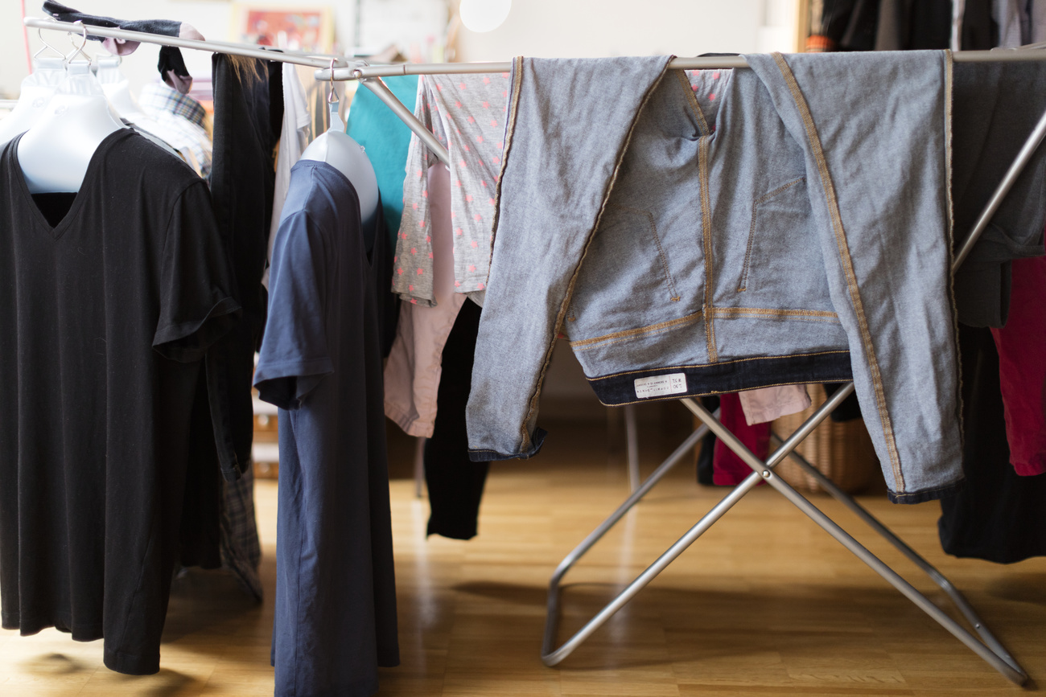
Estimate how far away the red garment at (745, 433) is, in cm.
152.5
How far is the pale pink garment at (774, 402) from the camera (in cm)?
132.8
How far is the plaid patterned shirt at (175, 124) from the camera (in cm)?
140.6
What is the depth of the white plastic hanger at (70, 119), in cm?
112.3
